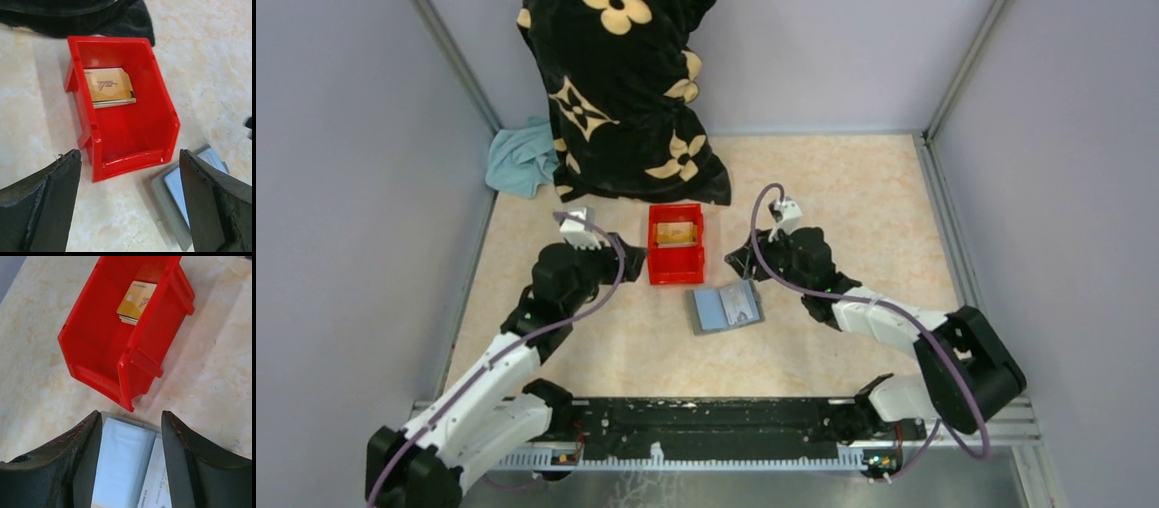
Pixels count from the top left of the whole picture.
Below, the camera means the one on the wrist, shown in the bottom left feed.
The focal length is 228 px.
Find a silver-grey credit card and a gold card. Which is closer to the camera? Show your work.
Silver-grey credit card: pixel (157, 481), depth ≈ 23.9 cm
Gold card: pixel (136, 300), depth ≈ 31.9 cm
Depths: 23.9 < 31.9
Closer: silver-grey credit card
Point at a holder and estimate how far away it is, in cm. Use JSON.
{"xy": [122, 458], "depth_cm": 25.7}
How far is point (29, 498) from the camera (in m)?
0.052
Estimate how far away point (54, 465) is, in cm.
6.5
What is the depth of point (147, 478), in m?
0.247
